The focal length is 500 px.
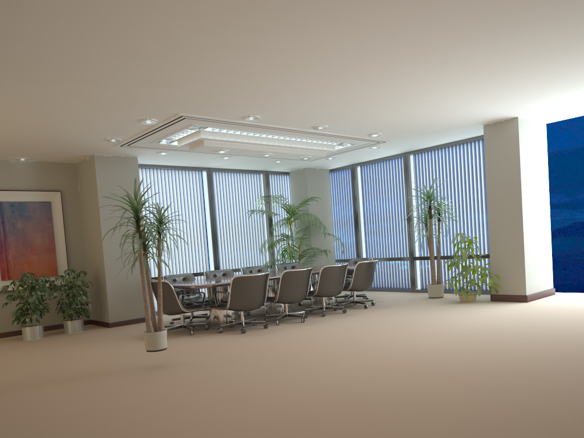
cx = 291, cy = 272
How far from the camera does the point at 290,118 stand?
7247mm

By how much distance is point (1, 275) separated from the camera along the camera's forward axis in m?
8.57

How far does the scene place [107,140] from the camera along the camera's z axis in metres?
7.67

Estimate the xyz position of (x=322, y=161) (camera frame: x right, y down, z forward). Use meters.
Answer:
(0.68, -2.49, 11.28)

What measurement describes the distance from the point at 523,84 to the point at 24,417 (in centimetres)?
660

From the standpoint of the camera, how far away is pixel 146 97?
5.78 m

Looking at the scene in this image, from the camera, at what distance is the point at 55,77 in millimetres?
4968

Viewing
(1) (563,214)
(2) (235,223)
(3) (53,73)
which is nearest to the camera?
(3) (53,73)

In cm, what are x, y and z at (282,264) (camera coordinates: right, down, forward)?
(-20, -17, 1057)

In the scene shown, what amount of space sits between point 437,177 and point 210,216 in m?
4.92

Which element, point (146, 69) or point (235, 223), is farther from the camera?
point (235, 223)

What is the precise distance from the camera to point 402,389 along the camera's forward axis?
161 inches

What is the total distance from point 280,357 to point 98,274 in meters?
4.93

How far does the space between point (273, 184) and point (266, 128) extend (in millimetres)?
4654

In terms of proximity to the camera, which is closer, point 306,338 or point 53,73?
point 53,73

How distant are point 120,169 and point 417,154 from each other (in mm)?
6055

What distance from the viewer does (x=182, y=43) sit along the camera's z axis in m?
4.37

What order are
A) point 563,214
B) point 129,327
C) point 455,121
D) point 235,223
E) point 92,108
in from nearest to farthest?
point 92,108
point 455,121
point 129,327
point 235,223
point 563,214

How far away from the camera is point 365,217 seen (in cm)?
1202

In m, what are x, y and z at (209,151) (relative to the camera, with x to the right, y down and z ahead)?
(-1.37, -1.99, 8.30)

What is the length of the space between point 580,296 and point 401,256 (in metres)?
3.79

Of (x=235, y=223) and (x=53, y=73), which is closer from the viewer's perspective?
(x=53, y=73)

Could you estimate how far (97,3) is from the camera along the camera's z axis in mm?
3583
